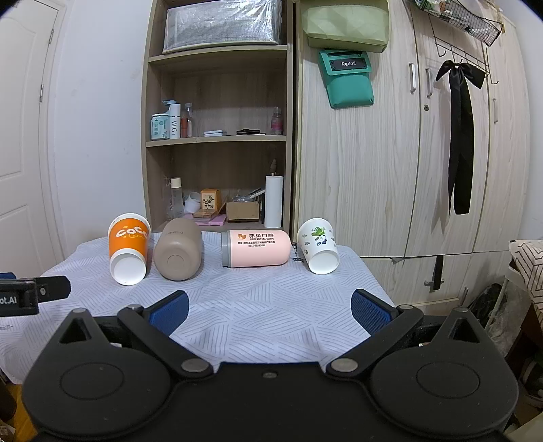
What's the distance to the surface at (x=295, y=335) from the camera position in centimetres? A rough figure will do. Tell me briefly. Estimated at 27 cm.
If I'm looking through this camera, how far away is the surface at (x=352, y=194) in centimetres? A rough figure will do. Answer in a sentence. Its depth is about 71 cm.
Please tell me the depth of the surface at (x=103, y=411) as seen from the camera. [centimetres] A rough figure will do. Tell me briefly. Around 3 cm.
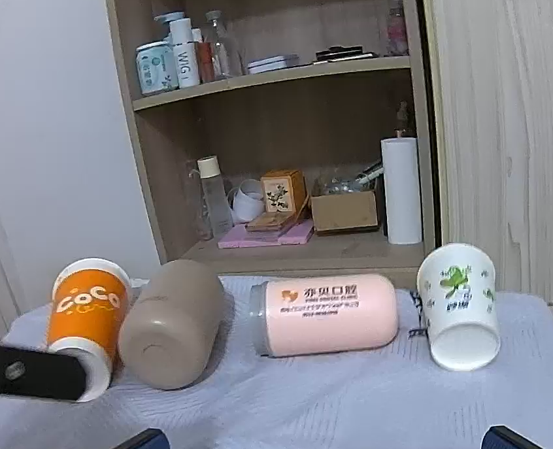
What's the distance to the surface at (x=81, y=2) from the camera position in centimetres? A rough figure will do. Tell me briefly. Estimated at 113 cm.
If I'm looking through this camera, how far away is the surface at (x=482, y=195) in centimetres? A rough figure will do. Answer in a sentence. Its depth is about 62 cm.
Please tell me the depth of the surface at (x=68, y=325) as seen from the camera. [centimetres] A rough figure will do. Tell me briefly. Around 38 cm.
